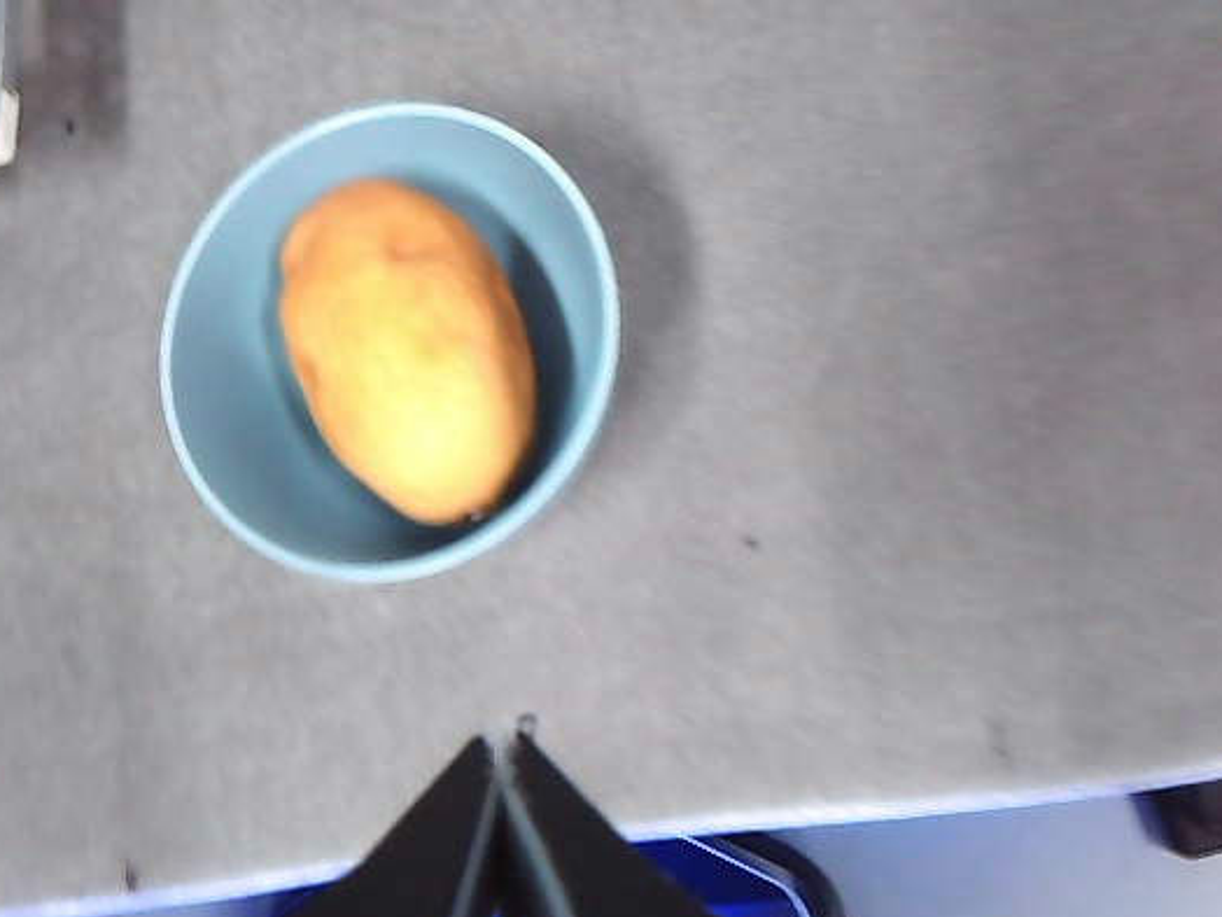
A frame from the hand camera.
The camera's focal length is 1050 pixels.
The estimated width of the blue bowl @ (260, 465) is 11.9 cm.
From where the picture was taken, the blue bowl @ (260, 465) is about 28.8 cm away.
